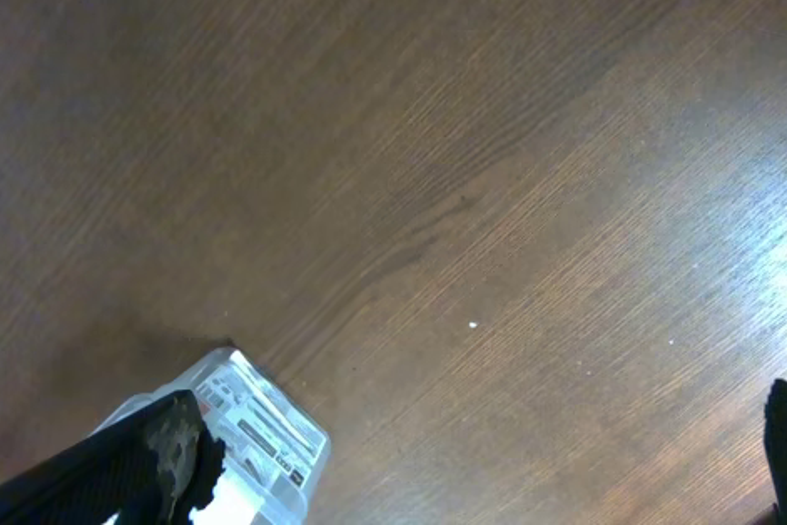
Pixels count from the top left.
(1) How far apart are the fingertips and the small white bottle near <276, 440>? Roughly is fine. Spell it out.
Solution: thirty-one centimetres
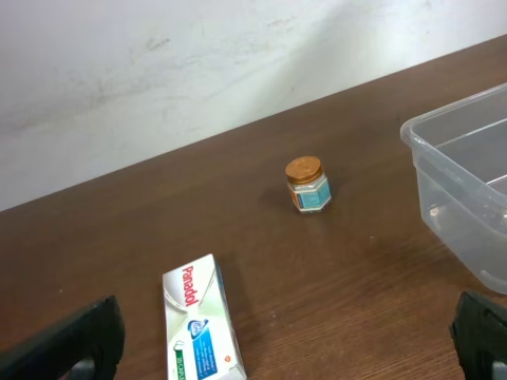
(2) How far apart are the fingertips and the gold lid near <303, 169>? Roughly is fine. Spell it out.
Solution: twenty-eight centimetres
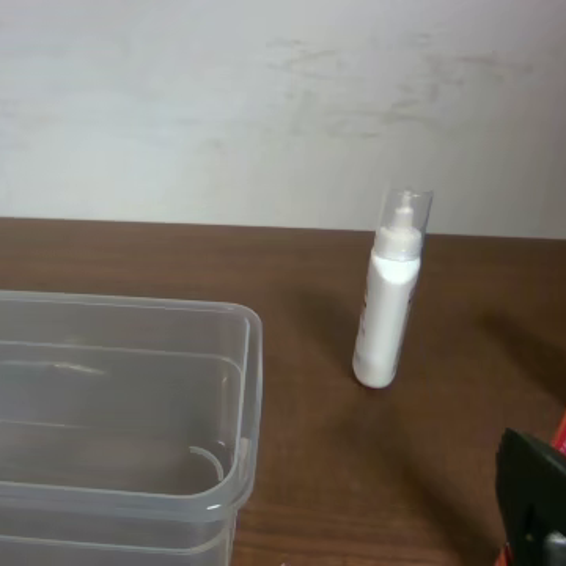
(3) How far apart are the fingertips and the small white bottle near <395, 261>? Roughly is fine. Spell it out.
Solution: twenty-six centimetres
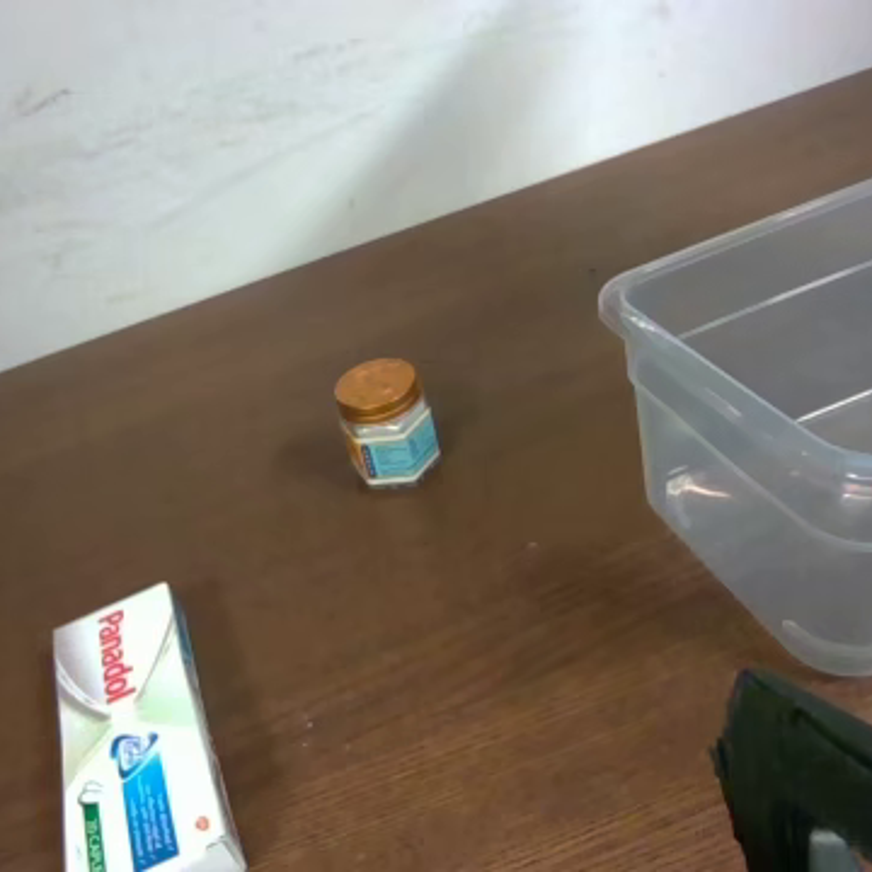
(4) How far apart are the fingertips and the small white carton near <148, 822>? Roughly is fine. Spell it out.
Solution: eighteen centimetres
